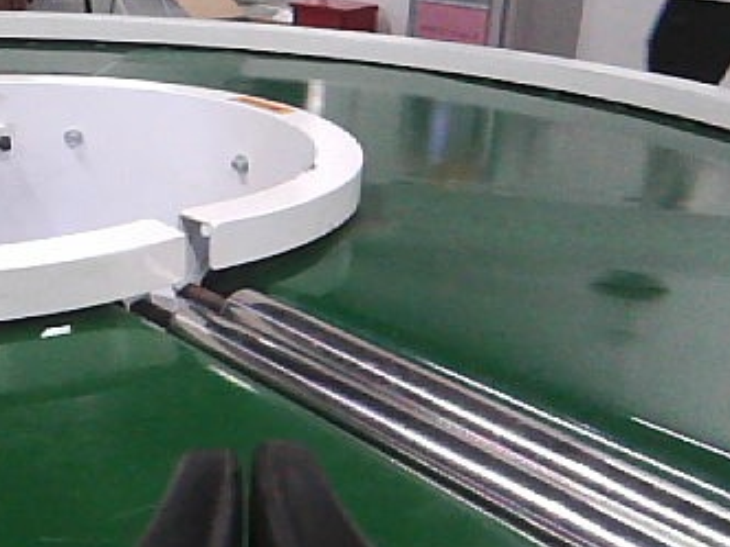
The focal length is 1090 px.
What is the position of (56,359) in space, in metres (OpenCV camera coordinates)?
(-0.165, 0.046, 0.566)

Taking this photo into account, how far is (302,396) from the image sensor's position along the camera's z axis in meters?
0.56

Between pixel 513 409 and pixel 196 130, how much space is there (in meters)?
0.60

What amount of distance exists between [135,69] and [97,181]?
0.36 m

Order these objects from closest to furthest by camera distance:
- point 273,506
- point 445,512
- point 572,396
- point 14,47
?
point 273,506, point 445,512, point 572,396, point 14,47

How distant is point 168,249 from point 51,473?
21.6cm

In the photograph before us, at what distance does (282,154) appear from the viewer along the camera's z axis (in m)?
0.98

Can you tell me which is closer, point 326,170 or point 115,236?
point 115,236

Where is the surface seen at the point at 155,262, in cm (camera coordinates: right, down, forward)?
(-12.7, -0.7, 64.7)

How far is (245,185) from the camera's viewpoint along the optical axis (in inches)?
41.46

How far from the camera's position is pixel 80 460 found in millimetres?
477

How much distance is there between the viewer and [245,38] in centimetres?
160.9

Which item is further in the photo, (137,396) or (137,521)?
(137,396)

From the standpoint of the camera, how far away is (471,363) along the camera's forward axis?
0.62 meters

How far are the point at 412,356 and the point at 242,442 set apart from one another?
0.15m

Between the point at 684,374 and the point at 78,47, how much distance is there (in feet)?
3.79

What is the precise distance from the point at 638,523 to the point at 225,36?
1.27 meters

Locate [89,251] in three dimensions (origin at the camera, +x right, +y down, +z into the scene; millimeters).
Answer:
(-161, -13, 622)

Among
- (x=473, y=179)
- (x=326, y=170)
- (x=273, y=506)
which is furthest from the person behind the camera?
(x=473, y=179)

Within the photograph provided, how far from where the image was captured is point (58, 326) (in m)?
0.61

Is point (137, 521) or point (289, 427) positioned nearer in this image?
point (137, 521)

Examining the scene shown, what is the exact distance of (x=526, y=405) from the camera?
1.879 feet

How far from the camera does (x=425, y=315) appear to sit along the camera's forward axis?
0.68 meters
